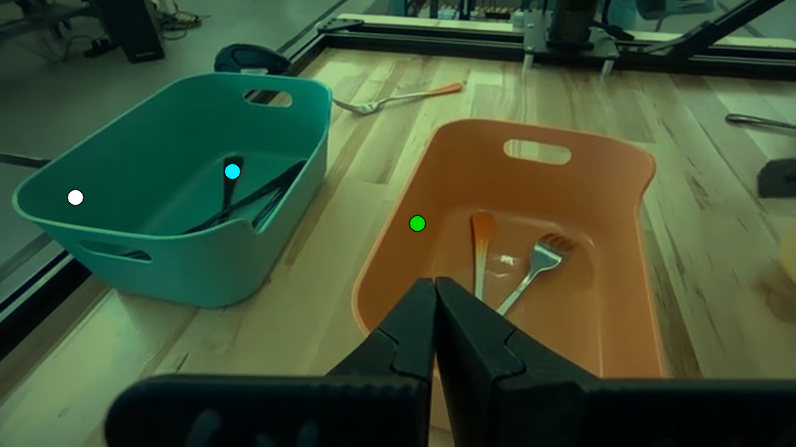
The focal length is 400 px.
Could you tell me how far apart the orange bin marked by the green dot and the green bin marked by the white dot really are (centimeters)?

Roughly 23.1 cm.

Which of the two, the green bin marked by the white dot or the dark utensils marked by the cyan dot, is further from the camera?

The dark utensils is further.

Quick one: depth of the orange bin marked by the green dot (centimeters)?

26.0 cm, roughly.

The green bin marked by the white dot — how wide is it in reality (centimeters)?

Something like 20.9 cm.

